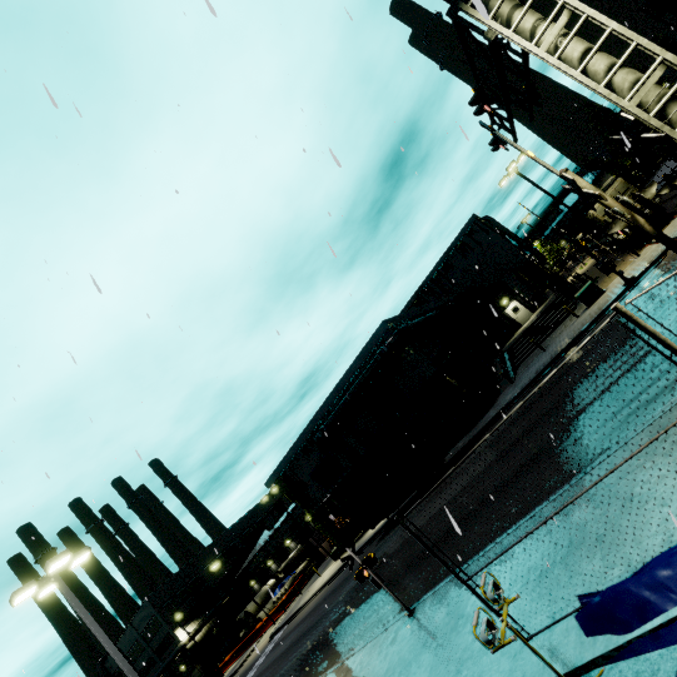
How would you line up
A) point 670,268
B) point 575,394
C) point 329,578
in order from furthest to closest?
1. point 329,578
2. point 670,268
3. point 575,394

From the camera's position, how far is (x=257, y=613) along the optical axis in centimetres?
5030

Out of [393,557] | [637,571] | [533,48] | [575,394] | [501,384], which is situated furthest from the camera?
[501,384]

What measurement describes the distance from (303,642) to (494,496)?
18614 millimetres

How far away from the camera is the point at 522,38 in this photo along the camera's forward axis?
767 cm

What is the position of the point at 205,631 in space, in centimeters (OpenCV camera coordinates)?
(-1920, 4282, 5658)

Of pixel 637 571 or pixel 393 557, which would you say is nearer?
pixel 637 571

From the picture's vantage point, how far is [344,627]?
19.0m

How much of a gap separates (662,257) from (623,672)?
22.0 metres

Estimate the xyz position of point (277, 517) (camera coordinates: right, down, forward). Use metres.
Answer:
(-9.15, 27.28, 59.35)

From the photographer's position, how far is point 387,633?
12.8 meters

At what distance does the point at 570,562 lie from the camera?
7.45m

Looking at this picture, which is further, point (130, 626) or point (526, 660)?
point (130, 626)

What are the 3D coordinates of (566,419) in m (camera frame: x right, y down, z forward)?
(8.58, 3.11, 14.56)

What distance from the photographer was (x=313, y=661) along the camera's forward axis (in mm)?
19208

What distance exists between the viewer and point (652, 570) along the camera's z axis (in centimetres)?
529

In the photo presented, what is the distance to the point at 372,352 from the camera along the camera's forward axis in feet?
111

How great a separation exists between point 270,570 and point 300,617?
26.8 meters

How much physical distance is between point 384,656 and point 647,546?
358 inches

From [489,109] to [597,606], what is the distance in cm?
1148

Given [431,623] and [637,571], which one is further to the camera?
[431,623]

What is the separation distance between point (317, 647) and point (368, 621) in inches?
259

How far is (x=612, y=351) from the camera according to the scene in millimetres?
16060
